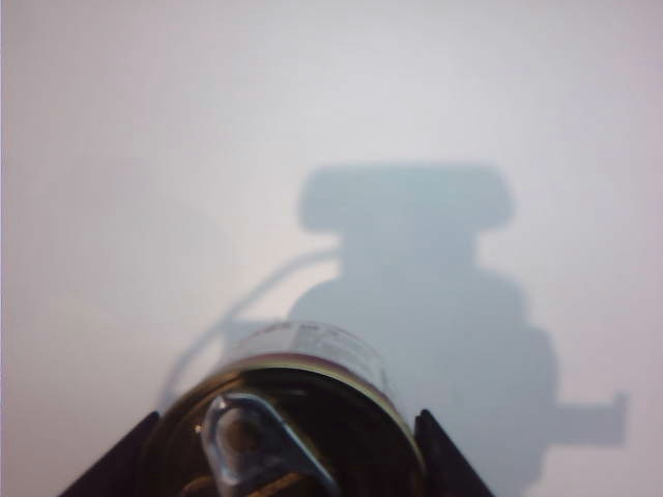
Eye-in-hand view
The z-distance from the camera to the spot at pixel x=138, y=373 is 19.8 centimetres.
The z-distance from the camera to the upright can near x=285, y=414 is 8.3 centimetres.
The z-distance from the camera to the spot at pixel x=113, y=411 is 19.8 centimetres.
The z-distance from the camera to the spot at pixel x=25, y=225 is 20.1 centimetres.
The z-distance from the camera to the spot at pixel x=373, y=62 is 18.9 centimetres.
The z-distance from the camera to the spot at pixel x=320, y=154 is 19.2 centimetres.
